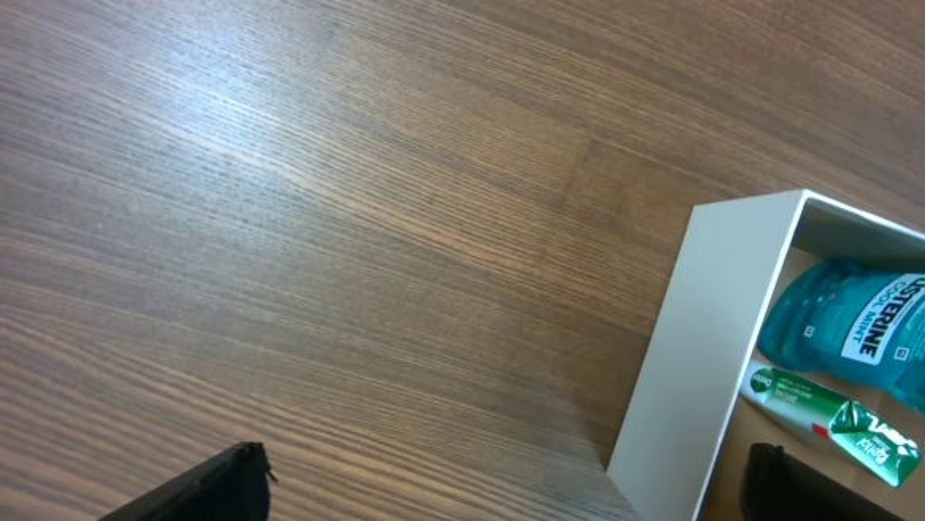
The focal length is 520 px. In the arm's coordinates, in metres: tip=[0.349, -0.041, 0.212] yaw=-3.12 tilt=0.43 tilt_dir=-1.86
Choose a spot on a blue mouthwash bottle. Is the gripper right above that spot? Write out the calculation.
Blue mouthwash bottle: pixel (905, 332)
Where the gripper would land: (454, 325)
Gap right in the picture ≈ 0.207 m
Gap up in the picture ≈ 0.008 m
Picture right, in the arm's axes = (cos(yaw), sin(yaw)) = (cos(-3.12), sin(-3.12)) = (-1.000, -0.022)
Picture up, in the arm's axes = (-sin(yaw), cos(yaw)) = (0.022, -1.000)
Move = gap right × picture right + gap up × picture up = 0.207 × (-1.000, -0.022) + 0.008 × (0.022, -1.000) = (-0.207, -0.013) m
Target = tip + move = (0.349, -0.041) + (-0.207, -0.013) = (0.142, -0.054) m
Distance to move = √((-0.207)² + (-0.013)²) = 0.207 m
Lined up (within 0.02 m)? 0.207 ≥ 0.02, so no
